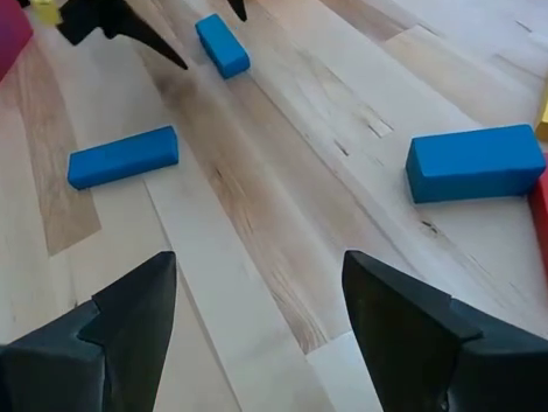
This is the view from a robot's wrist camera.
### Depth to the blue brick at (485,162), please.
203 millimeters

### Do we move right or left to line up with the blue brick at (485,162)?
right

### In the end effector frame, what up/down move lines me up with the blue brick at (485,162)?
up: 6 millimeters

